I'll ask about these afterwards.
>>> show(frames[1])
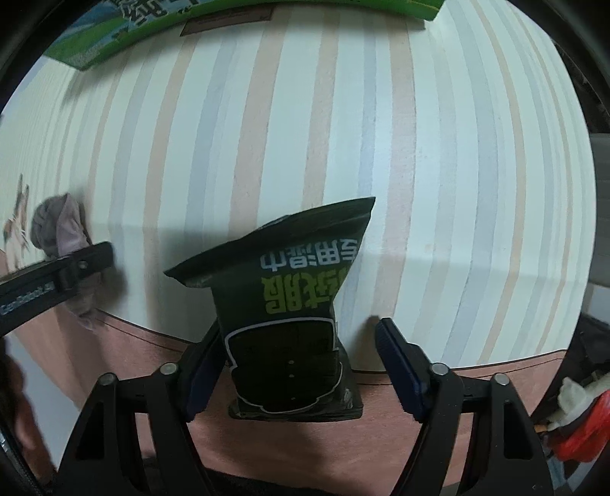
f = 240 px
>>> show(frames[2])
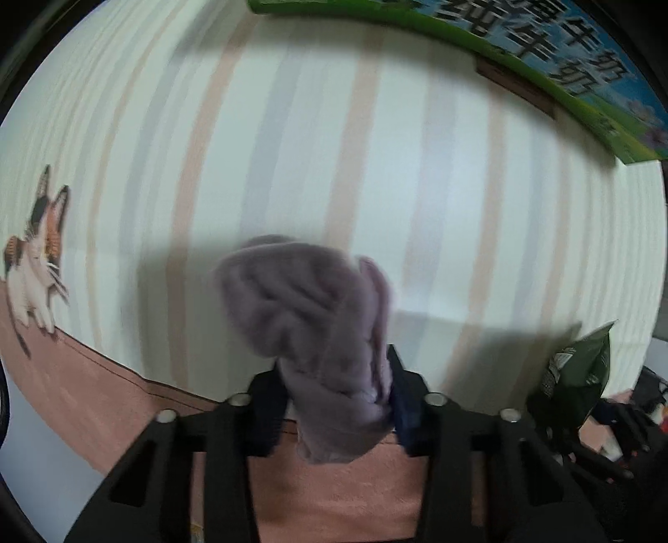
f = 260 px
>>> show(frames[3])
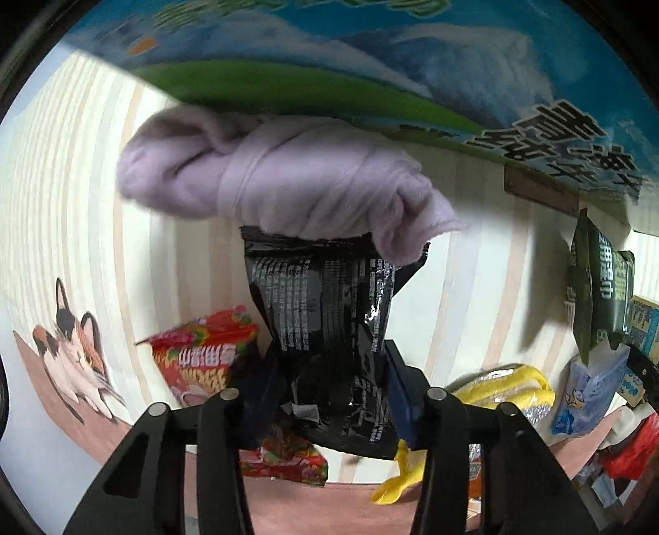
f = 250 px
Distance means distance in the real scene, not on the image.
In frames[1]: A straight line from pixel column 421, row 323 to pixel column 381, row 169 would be 9.3 cm long.
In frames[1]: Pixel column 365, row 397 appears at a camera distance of 14.0 cm.
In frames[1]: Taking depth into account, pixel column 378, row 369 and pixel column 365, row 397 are 2.6 cm apart.
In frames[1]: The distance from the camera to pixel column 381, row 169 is 11.4 cm.
